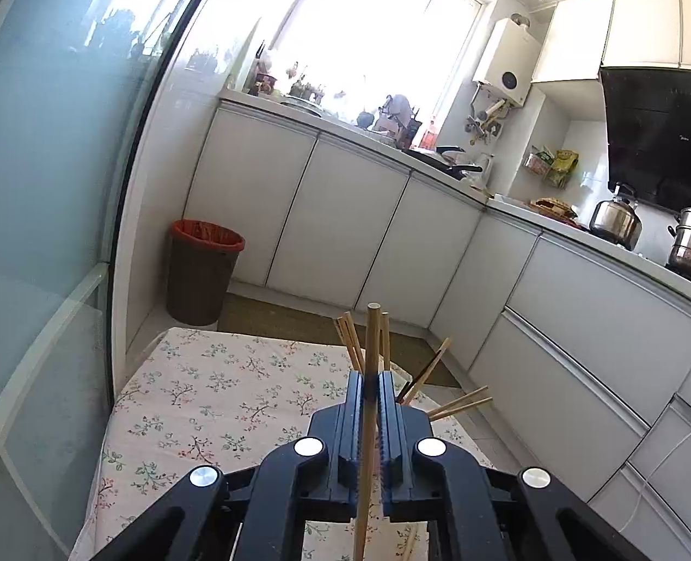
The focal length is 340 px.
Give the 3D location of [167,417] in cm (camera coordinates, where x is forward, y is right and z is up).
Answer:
(38.0, -24.5, -18.0)

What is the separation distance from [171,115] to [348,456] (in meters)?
0.822

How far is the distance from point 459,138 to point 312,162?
1.100m

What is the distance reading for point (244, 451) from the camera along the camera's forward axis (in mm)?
385

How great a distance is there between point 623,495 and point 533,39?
7.720ft

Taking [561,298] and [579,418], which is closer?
[579,418]

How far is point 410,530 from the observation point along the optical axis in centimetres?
33.7

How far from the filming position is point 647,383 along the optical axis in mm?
569

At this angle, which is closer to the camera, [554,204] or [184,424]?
[184,424]

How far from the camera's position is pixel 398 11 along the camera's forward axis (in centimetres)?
156.4

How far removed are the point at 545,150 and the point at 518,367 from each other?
126.0 centimetres

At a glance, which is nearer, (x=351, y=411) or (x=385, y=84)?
(x=351, y=411)

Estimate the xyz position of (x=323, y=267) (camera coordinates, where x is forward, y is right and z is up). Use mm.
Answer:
(1382, -92, 54)

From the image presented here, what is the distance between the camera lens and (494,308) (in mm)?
1220

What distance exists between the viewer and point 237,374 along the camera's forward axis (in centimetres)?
52.4

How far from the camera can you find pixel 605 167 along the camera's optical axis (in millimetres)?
1321

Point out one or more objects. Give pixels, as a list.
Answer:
- red liner [209,233]
- wooden chopstick [371,336]
- glass partition [18,270]

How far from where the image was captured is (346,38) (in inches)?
62.53
